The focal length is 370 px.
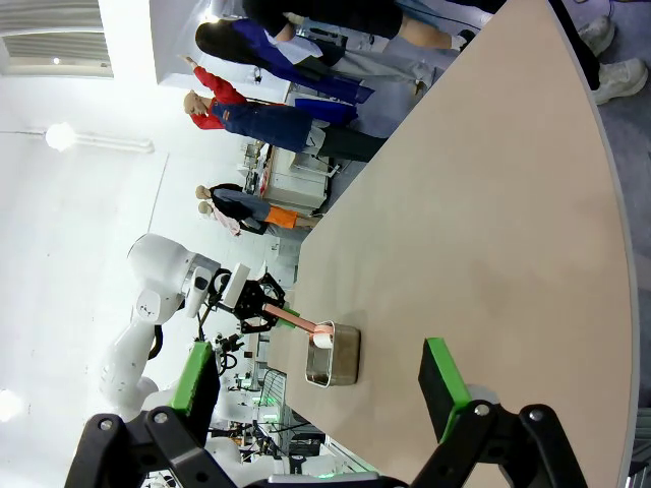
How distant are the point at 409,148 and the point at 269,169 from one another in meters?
3.66

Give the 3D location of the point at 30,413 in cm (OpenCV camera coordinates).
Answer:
(-424.5, 231.8, 364.3)

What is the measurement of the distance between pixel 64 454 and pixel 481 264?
6050 mm

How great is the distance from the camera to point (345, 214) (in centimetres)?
90.8

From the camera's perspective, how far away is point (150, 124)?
406.9 centimetres

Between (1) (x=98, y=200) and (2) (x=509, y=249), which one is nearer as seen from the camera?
(2) (x=509, y=249)

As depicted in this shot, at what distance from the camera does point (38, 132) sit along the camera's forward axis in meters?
3.82

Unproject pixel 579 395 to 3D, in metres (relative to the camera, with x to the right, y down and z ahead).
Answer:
(0.197, 0.113, 0.225)

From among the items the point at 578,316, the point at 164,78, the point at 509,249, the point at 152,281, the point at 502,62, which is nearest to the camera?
the point at 578,316

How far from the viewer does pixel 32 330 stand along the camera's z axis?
3.85 meters

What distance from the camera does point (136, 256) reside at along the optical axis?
2.110ft

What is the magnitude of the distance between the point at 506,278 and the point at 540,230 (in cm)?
6.3

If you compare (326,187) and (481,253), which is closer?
(481,253)

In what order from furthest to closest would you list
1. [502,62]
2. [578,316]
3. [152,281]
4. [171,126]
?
[171,126], [152,281], [502,62], [578,316]

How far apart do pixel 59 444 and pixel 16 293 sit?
7.440ft

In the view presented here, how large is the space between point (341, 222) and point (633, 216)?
93.4cm

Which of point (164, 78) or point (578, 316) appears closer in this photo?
point (578, 316)

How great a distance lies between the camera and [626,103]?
0.89 meters

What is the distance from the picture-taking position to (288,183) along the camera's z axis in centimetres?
417.4

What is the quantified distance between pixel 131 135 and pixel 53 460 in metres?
4.82

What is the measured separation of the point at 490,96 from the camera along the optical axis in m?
0.40

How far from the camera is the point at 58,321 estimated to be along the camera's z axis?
13.174 ft

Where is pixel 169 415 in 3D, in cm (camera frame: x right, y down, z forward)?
(-4.3, 4.5, 8.8)
